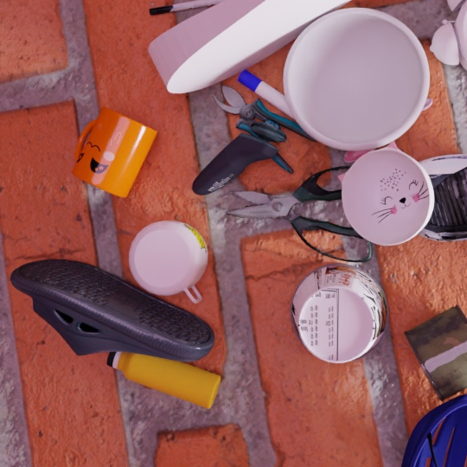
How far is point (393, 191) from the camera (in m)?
0.936
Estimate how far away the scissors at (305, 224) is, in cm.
101.5
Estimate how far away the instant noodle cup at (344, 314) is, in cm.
94.5
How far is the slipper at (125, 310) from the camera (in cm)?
100.8
